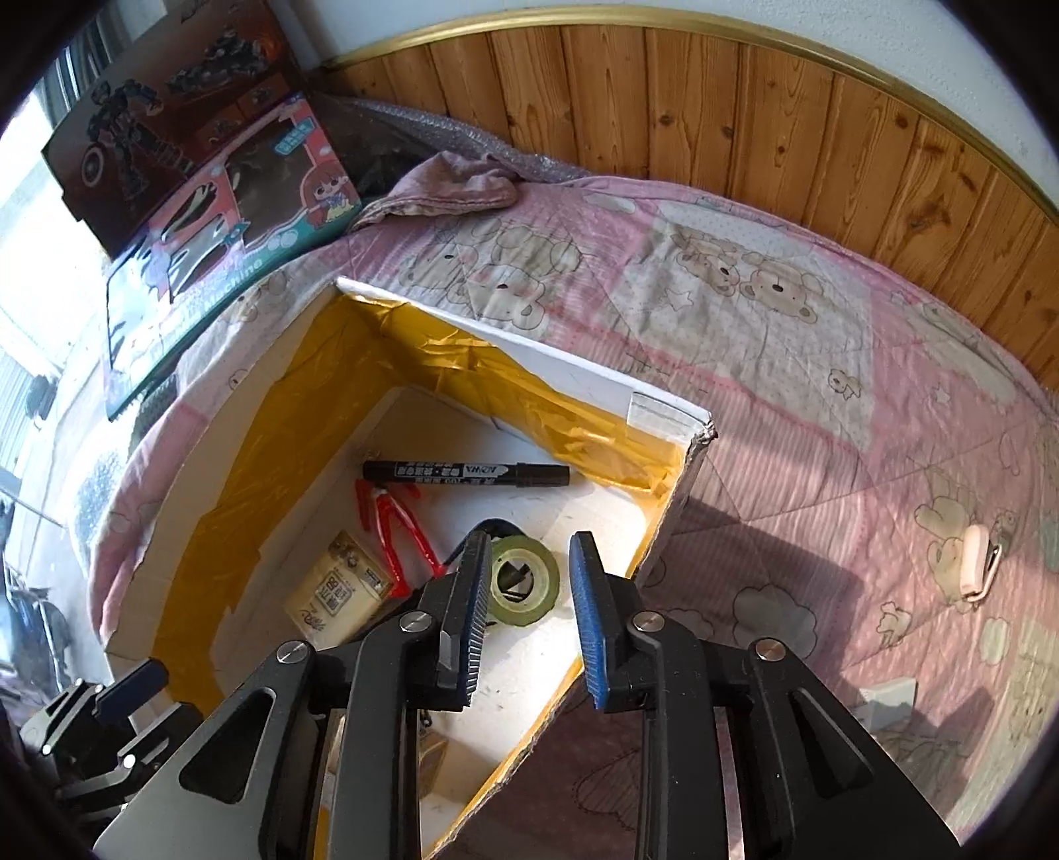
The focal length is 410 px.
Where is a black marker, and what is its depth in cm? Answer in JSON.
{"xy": [466, 472], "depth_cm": 25.4}
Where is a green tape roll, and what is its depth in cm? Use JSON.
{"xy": [524, 583], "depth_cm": 21.3}
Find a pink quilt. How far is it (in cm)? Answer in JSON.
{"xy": [760, 344], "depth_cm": 29.0}
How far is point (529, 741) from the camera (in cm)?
9.8
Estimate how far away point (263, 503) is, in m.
0.238
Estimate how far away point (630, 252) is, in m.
0.358
